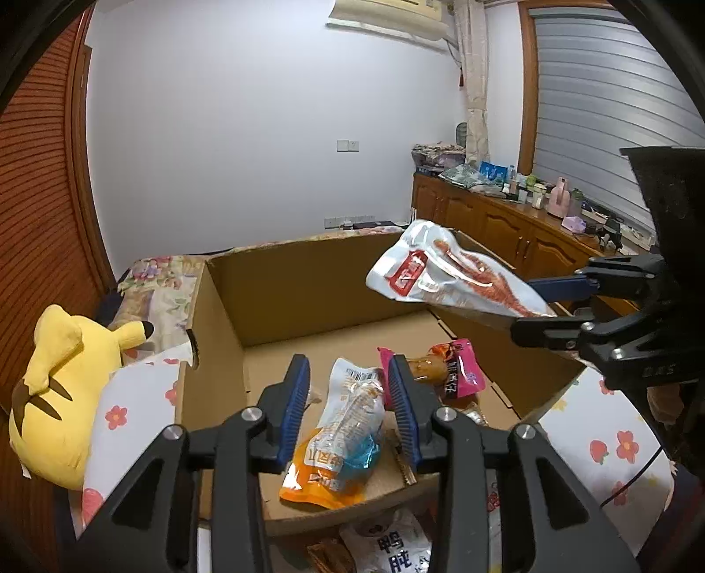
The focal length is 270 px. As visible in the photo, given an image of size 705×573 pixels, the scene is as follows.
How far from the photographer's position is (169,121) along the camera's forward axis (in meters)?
1.213

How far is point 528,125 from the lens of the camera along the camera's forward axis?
128.6 centimetres

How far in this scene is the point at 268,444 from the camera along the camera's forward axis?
0.069 meters

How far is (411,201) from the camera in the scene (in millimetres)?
2219

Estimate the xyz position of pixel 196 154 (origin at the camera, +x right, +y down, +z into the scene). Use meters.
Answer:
(-1.037, -0.928, 1.422)

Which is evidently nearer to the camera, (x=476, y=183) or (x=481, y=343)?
(x=481, y=343)

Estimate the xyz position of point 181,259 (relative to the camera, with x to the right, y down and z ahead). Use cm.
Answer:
(-77.5, -15.0, 105.6)

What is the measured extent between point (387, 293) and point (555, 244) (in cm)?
134.4

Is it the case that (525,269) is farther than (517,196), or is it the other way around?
(517,196)

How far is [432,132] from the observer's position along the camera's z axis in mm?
1907

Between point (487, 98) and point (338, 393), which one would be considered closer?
point (338, 393)

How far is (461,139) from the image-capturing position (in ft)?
6.132

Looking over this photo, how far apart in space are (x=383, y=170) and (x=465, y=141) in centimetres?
70.7

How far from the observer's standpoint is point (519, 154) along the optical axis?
1.440 meters

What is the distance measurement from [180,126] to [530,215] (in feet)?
7.196

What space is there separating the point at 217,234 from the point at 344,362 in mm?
1858

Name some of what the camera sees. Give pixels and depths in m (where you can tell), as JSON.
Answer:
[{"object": "yellow plush toy", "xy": [62, 397]}, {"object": "sheet", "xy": [617, 441]}, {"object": "pink packet", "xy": [461, 370], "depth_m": 0.244}, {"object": "wooden wardrobe door", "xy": [40, 221]}, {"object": "open cardboard box", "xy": [309, 282], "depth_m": 0.298}, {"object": "cluttered wooden cabinet", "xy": [507, 225], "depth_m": 1.319}]

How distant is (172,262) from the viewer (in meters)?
1.020
